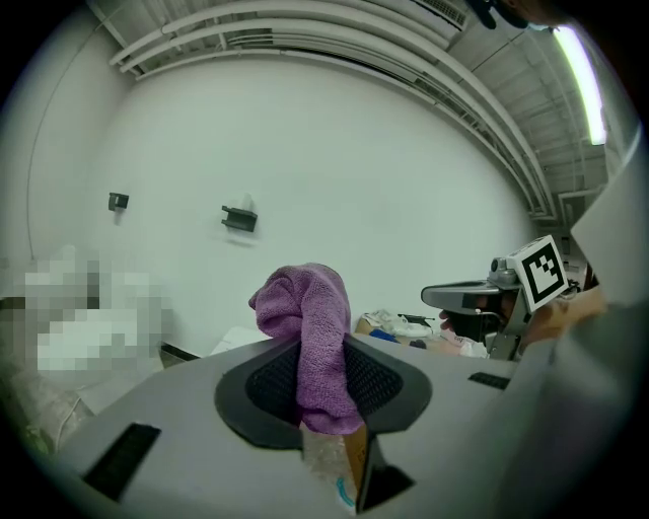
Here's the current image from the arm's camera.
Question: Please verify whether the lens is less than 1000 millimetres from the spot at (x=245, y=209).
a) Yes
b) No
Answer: a

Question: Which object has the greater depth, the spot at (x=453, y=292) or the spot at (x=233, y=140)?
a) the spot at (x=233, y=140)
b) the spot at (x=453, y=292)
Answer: a

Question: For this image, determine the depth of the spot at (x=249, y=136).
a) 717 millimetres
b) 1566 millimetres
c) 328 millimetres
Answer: a

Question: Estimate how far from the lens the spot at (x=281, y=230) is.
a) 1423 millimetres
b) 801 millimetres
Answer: b

